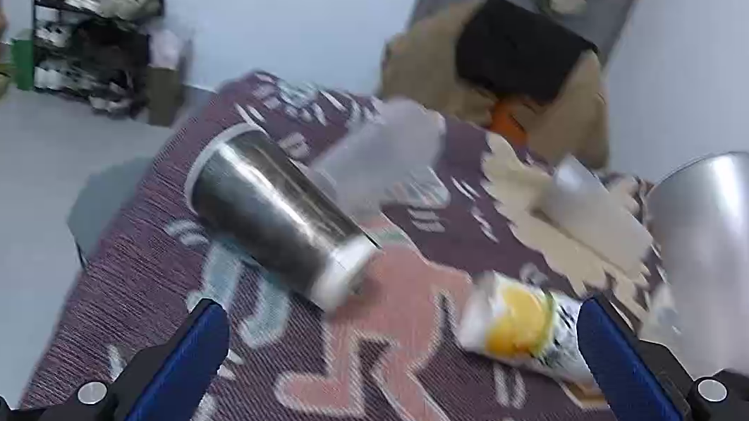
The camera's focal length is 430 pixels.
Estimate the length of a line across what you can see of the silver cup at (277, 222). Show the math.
Real size: about 7.4 cm
Edge pixels: (245, 255), (315, 184)
Apparent size = sqrt((315 - 245)^2 + (255 - 184)^2) = 100 px
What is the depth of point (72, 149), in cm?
133.7
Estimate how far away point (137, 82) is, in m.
1.556
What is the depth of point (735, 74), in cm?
103.4
